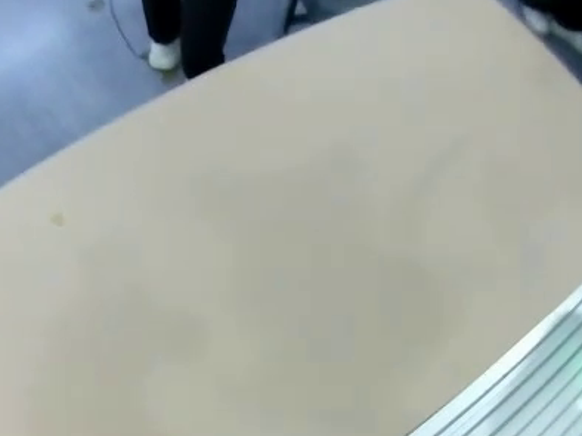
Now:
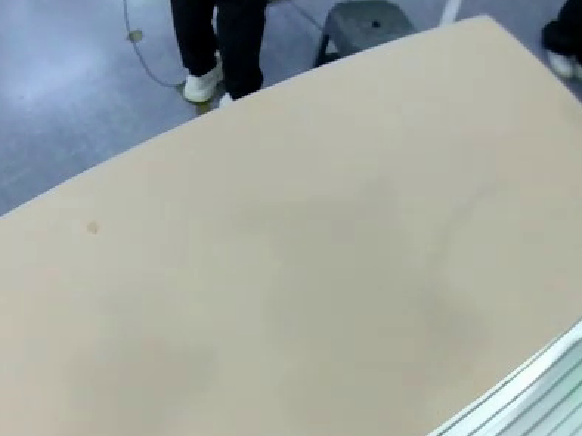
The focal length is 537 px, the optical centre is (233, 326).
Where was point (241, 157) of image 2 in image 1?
[212, 136]
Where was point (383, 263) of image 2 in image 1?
[366, 246]
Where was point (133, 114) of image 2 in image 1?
[99, 85]
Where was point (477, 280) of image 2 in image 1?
[465, 259]
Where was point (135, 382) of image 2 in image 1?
[112, 384]
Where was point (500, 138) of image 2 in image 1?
[484, 106]
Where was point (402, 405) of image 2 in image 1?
[391, 395]
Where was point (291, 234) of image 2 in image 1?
[269, 218]
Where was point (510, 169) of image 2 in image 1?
[496, 139]
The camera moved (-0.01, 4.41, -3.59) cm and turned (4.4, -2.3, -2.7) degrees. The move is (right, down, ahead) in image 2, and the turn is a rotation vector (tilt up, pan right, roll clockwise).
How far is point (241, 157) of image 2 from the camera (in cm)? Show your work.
Match in image 1: (212, 136)
Lens distortion: too large to triangulate
Depth by eye ≈ 81.1 cm
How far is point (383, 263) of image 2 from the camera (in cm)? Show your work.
Match in image 1: (366, 246)
Lens distortion: small
With the camera's turn undone = (366, 246) rotated by (-4.4, 2.3, 2.7) degrees = (391, 294)
Disparity in y = 294 - 263 = 31 px
Pixels from centre = 294 - 326 = -32 px
Depth = (focal length × move down - pixels from centre × move ahead) / disparity = (537 × 4.41 - (-32) × (-3.59)) / 31 = (2368.17 - 114.88) / 31 = 2253.29 / 31 = 72.7 cm
